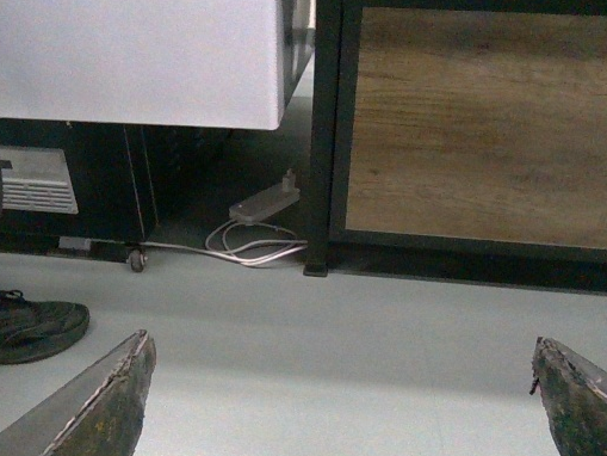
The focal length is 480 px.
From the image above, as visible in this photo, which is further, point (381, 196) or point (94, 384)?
point (381, 196)

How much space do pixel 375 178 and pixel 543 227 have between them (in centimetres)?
34.3

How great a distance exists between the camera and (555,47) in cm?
76.4

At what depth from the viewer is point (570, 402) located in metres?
0.086

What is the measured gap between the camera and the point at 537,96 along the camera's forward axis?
80.7 cm

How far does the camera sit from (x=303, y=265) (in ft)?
3.264

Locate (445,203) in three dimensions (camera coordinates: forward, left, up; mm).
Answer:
(927, -275, 47)

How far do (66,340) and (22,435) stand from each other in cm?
86.4

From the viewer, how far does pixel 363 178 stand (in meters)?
0.922

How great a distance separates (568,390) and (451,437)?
66.6 cm

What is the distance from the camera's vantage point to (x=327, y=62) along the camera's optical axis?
78.0 cm

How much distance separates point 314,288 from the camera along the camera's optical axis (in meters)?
0.933

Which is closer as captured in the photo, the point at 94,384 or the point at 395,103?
the point at 94,384

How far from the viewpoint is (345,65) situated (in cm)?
79.6

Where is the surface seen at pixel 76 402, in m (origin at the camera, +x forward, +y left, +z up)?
(0.072, 0.035, -0.027)

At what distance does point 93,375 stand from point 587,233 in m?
1.023

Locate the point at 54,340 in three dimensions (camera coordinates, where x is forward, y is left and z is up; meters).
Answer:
(0.813, 0.434, -0.196)

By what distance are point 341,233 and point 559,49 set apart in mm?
490

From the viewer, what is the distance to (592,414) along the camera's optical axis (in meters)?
0.080

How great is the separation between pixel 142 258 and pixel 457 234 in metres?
0.645

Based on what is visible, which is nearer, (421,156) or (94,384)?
(94,384)
